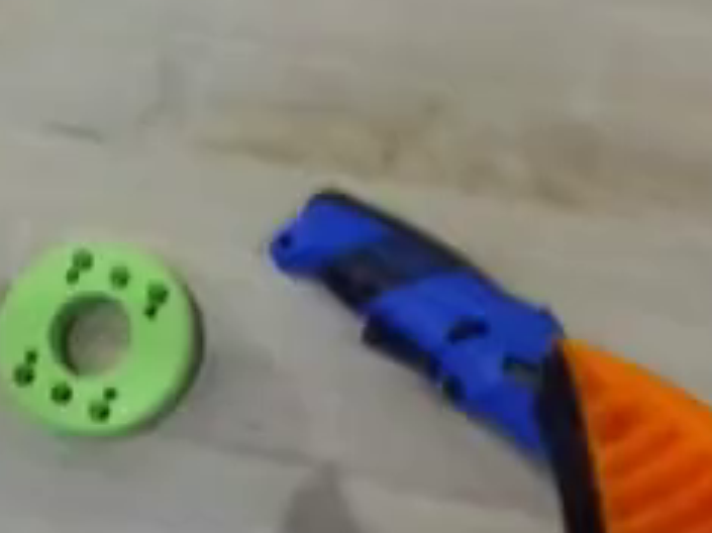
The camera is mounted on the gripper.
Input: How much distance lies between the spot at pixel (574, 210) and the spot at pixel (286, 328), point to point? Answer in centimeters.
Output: 13.7
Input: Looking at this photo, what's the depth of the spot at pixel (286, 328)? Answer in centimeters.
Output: 49.2
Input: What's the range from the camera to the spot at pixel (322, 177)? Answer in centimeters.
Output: 51.1
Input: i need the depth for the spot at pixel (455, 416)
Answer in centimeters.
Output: 47.8
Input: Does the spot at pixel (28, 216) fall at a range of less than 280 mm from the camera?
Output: No.
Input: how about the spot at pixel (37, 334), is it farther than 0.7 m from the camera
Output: No.
